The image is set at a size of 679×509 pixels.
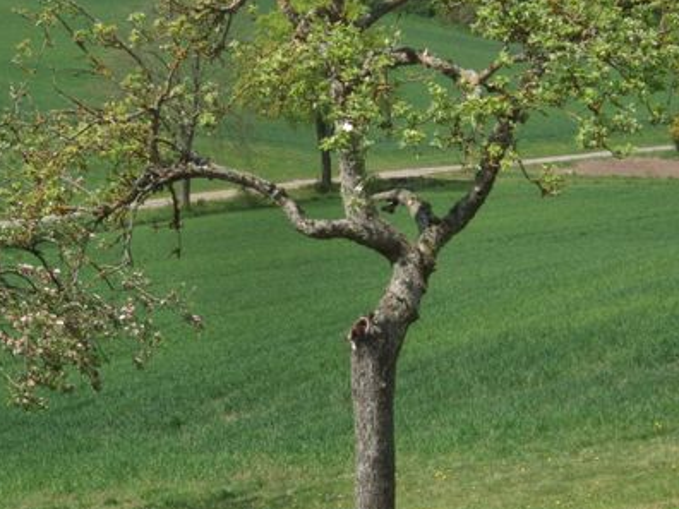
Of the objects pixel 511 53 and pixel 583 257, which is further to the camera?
pixel 583 257

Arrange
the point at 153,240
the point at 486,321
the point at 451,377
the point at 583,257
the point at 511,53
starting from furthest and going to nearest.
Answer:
the point at 153,240
the point at 583,257
the point at 486,321
the point at 451,377
the point at 511,53

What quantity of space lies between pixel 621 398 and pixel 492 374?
12.1ft

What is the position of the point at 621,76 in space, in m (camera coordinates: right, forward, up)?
(2.29, 13.38, 1.45)

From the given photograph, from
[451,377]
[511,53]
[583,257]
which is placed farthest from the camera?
[583,257]

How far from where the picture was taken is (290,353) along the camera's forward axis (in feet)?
109

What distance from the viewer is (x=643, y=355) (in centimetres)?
2856

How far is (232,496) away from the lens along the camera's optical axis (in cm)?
2165

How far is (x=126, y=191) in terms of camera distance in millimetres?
14697

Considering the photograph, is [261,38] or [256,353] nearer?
[261,38]

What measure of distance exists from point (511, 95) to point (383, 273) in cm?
3324

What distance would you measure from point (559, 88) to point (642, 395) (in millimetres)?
13355

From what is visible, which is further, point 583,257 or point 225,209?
point 225,209

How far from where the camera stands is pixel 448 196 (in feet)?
193

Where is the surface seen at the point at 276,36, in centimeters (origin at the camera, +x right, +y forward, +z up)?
(-60, 1552, 208)

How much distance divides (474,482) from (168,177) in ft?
25.0

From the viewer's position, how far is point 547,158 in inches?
2786

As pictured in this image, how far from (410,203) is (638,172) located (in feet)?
175

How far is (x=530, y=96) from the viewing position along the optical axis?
1316cm

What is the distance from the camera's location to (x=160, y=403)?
2978 centimetres

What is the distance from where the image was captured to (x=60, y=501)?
2285cm

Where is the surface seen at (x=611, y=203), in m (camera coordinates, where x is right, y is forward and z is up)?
(9.66, 58.96, 1.86)

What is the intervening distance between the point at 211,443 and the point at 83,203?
452 inches
